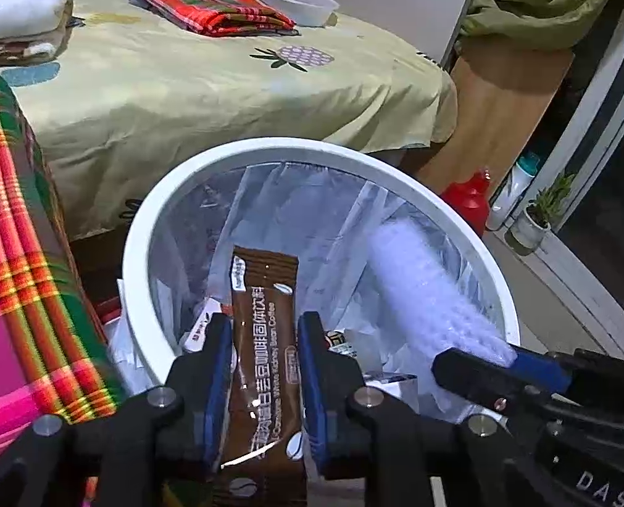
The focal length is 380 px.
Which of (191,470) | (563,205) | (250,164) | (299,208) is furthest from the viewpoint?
(563,205)

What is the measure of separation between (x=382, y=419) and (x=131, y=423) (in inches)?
2.11

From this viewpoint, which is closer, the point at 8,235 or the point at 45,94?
the point at 8,235

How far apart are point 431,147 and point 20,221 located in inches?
42.09

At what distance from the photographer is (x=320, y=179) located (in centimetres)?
30.1

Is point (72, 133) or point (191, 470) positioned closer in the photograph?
point (191, 470)

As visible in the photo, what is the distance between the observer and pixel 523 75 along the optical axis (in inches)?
31.63

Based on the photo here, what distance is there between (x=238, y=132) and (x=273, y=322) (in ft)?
1.498

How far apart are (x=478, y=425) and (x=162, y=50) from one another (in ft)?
2.122

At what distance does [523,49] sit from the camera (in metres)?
0.769

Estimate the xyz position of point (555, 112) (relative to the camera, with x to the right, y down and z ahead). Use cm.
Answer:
(71.6, -38.2, 88.0)

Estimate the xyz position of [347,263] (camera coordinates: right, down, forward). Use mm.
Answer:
(32, 9, 339)

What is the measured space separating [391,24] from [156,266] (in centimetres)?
105.7

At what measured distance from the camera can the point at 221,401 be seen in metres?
0.086

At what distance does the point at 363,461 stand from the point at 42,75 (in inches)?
22.72

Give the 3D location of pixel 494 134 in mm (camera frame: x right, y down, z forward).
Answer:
(509, -314, 926)

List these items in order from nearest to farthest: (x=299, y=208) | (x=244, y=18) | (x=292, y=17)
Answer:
(x=299, y=208) → (x=244, y=18) → (x=292, y=17)

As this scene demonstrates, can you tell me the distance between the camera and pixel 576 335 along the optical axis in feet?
2.905

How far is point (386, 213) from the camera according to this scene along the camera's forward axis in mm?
310

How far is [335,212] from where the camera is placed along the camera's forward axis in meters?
0.315

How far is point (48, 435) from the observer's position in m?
0.058

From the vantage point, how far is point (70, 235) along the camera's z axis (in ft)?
1.454

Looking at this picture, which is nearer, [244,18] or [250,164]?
[250,164]
